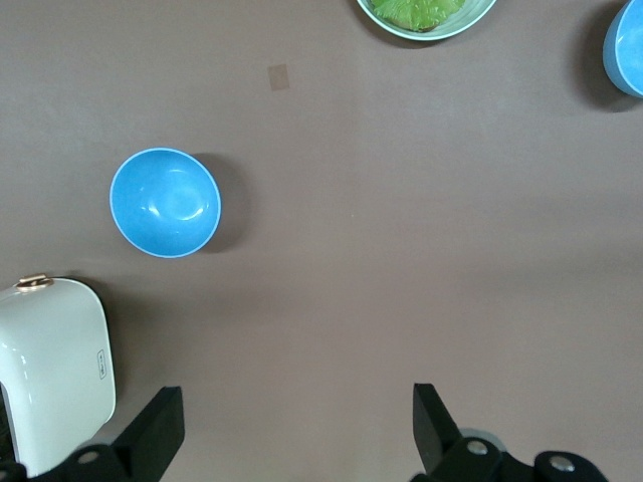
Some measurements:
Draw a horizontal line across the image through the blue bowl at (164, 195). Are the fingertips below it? yes
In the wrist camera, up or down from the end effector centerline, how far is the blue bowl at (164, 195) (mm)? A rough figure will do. up by 97 mm
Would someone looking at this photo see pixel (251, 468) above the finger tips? no
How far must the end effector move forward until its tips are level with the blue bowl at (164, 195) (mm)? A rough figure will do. around 360 mm
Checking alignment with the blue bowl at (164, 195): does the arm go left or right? left
